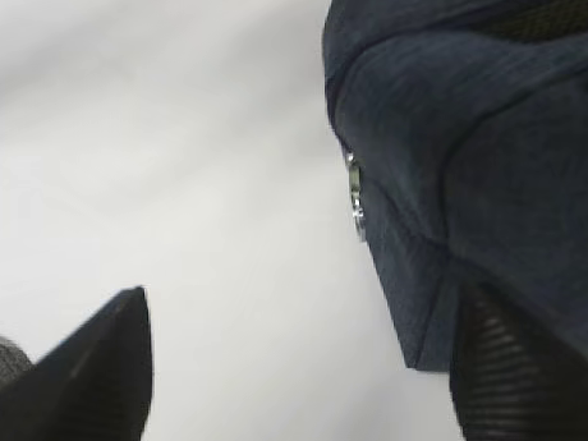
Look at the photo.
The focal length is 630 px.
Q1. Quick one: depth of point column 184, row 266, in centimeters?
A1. Around 37.5 centimeters.

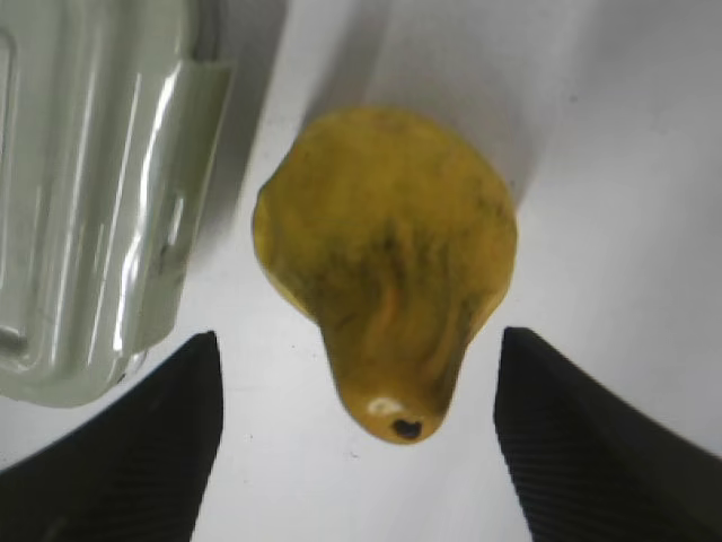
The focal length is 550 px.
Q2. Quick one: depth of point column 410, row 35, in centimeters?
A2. Around 17.8 centimeters.

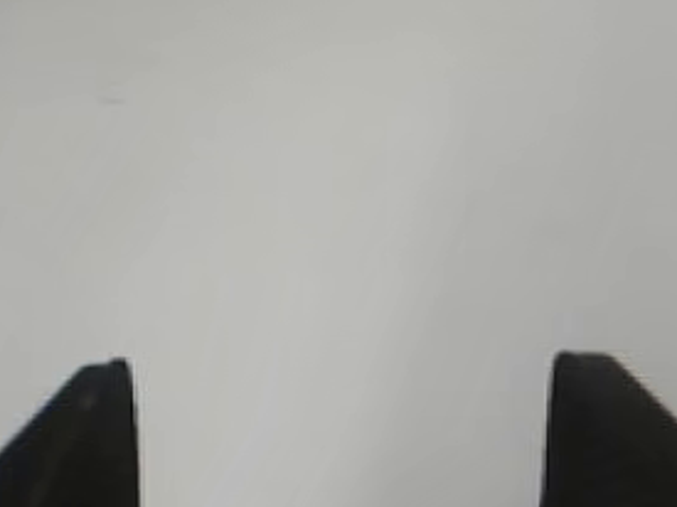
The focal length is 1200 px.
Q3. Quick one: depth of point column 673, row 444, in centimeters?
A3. Around 10.0 centimeters.

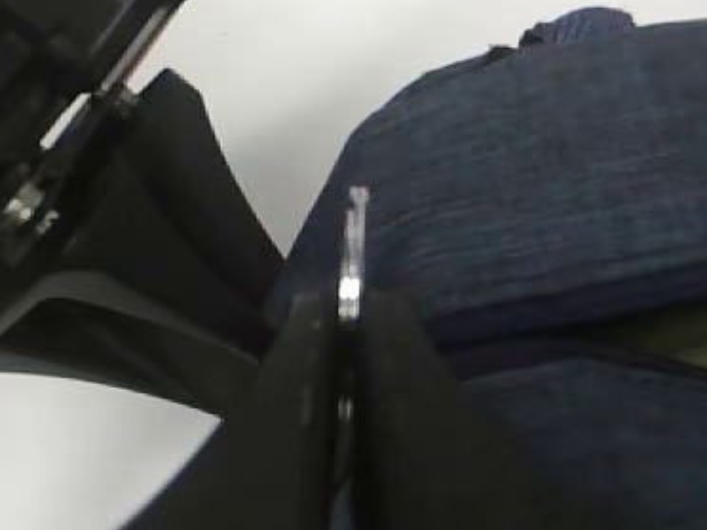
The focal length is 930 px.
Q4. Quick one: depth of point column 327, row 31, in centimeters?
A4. Around 46.6 centimeters.

